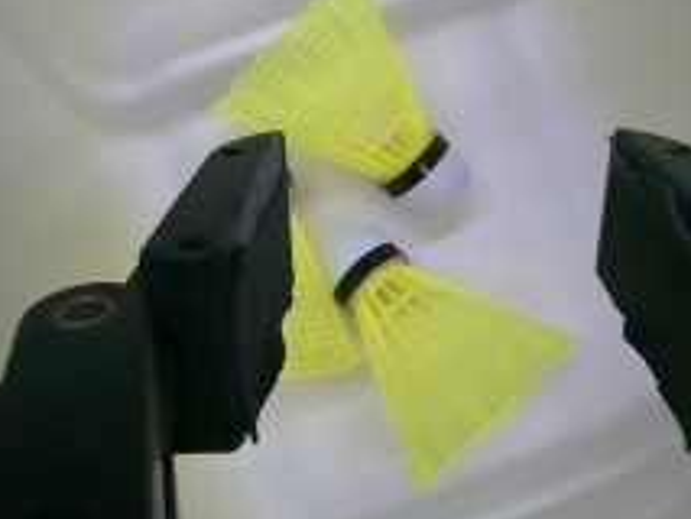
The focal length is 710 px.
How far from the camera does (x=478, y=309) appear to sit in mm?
207

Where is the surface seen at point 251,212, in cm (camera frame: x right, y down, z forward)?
(-1.2, -0.6, 9.0)

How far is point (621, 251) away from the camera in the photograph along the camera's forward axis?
101 mm

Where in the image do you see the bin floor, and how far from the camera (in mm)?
(621, 4), 249 mm

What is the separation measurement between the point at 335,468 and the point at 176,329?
174mm

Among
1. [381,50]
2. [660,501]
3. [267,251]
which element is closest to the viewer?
[267,251]

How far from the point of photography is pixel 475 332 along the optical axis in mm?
204

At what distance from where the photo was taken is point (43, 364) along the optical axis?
0.070 meters

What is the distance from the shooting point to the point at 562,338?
195 mm

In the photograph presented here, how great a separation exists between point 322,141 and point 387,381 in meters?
0.076

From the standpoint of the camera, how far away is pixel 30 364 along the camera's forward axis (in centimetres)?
7.0

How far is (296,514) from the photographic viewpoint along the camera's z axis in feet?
0.799

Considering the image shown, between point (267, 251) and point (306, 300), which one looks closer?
point (267, 251)

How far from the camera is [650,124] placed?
0.811 feet

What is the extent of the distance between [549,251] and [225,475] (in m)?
0.135

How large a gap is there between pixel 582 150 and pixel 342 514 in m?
0.150

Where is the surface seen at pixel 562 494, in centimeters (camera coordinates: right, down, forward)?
(7.4, 8.0, 23.9)

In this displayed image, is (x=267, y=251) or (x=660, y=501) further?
(x=660, y=501)
